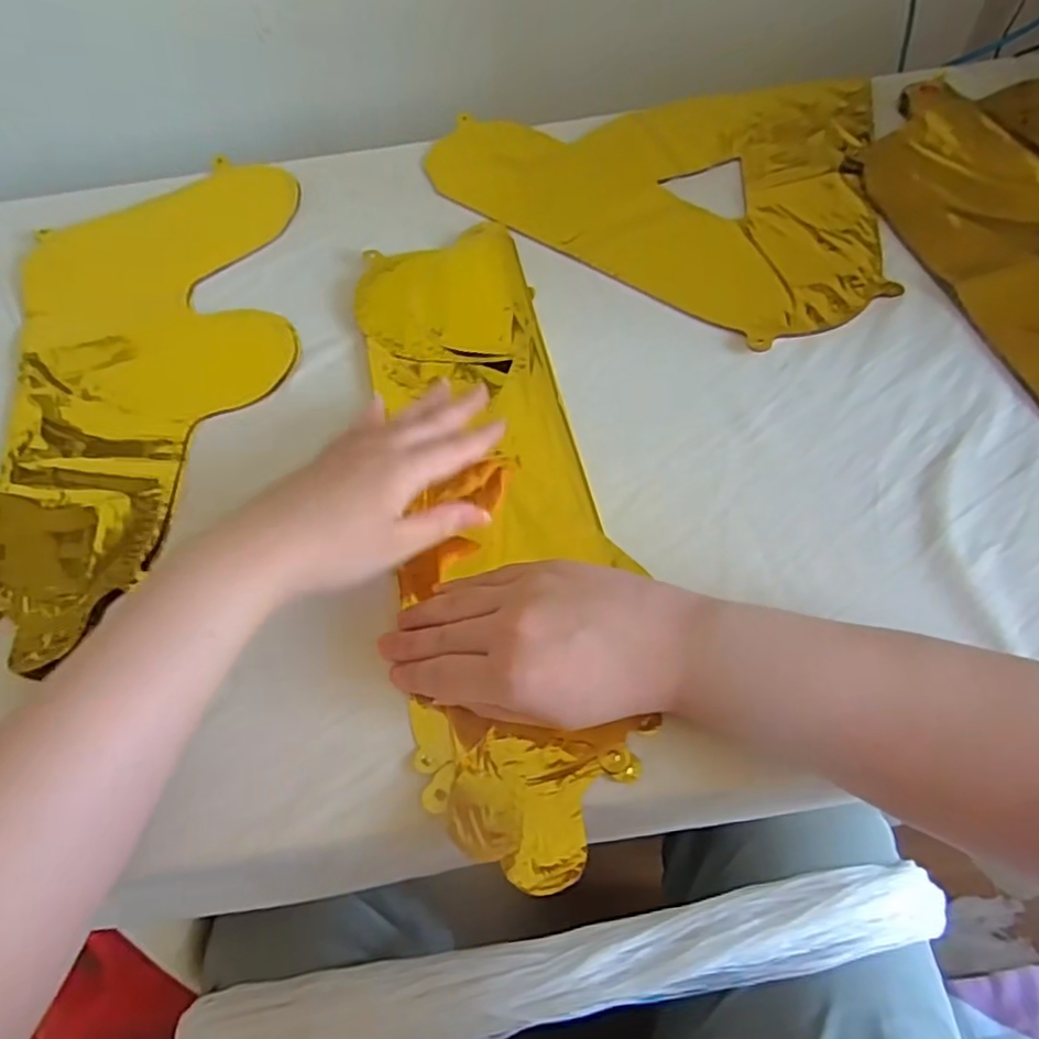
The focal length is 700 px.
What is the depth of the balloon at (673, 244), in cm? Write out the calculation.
Edges: (424, 170), (872, 122)
True span ≈ 36.8 cm
Span in the image = √((872 − 424)² + (170 − 122)²) = 451 px
Distance = focal length × true span ÷ span in the image = 700 × 36.8 ÷ 451 = 57.1 cm
